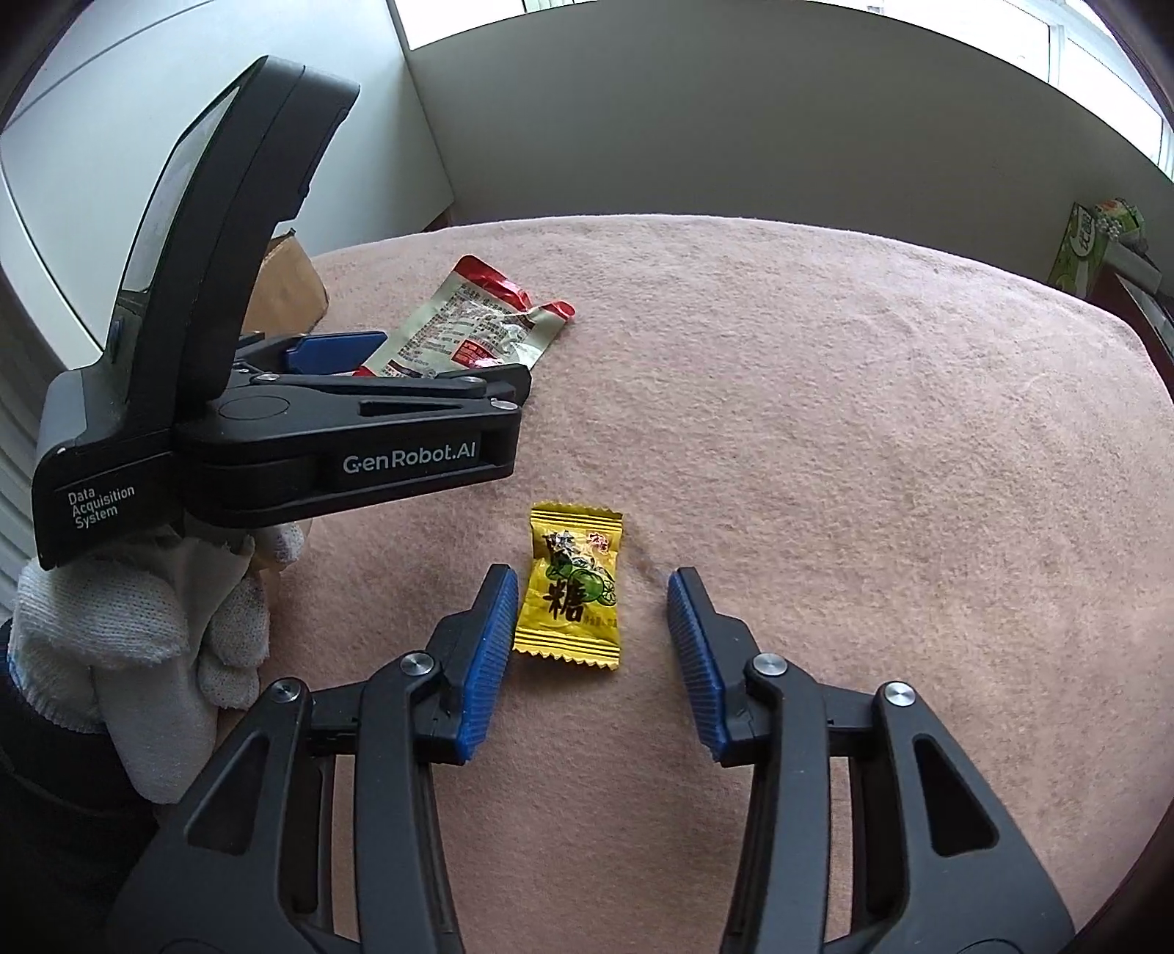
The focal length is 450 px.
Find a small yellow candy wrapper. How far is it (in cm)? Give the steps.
Position in the image: (569, 607)
Endpoints: (530, 578), (616, 590)
Size in the image = √((616 − 530)² + (590 − 578)²) = 87 px
Physical size ≈ 2.3 cm
Depth = focal length × physical size ÷ size in the image = 450 × 2.3 ÷ 87 = 11.9 cm
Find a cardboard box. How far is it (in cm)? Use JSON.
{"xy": [287, 303], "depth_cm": 23.1}
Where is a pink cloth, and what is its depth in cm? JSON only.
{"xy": [907, 459], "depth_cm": 13.1}
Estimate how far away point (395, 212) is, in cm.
58.0
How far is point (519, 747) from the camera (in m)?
0.103
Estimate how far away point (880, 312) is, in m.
0.175
